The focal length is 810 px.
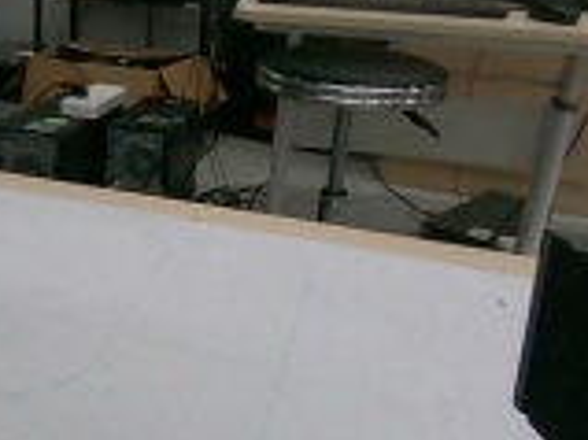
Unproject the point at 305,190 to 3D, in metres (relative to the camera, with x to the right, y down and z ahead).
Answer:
(0.022, -0.088, 2.479)

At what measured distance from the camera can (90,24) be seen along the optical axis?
3.38 metres

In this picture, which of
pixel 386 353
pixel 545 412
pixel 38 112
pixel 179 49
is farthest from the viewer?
pixel 179 49

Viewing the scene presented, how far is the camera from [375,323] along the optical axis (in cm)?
37.2

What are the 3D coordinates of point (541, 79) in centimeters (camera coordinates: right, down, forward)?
(67.5, -39.6, 250.9)

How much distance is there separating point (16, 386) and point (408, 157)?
247.4cm

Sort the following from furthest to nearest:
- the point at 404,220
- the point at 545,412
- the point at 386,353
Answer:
the point at 404,220 → the point at 386,353 → the point at 545,412

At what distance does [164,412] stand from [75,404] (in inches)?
1.26

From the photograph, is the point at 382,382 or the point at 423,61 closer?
the point at 382,382

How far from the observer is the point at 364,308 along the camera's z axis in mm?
383

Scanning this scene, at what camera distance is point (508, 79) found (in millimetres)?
2524

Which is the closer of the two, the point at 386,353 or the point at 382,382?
the point at 382,382

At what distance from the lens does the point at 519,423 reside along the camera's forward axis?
312 millimetres

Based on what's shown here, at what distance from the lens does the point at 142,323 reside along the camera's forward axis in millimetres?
341

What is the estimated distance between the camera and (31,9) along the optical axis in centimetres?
336.5

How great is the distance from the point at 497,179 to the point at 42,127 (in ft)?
5.01

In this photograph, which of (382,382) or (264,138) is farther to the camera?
(264,138)

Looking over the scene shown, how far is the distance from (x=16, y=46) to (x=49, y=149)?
6.704 ft

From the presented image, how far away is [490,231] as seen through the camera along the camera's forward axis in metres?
2.31

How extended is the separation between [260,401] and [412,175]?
8.042 ft

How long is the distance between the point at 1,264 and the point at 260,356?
5.51 inches

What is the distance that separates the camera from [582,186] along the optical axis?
2604mm

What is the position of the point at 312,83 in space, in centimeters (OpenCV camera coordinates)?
(2.4, -22.4, 136.5)
